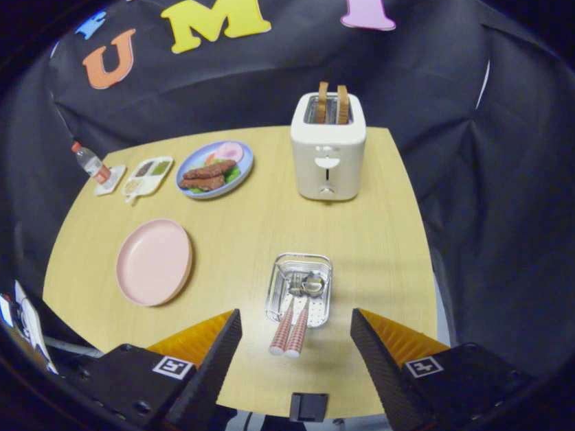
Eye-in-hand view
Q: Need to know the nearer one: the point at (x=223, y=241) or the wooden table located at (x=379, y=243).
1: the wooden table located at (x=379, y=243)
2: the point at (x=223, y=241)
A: 1
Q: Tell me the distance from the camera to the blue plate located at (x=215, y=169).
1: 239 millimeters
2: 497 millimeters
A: 2
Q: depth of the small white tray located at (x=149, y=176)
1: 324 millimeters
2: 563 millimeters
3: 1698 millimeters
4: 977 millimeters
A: 2
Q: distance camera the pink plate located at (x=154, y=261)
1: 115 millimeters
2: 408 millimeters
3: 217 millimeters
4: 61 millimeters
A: 2
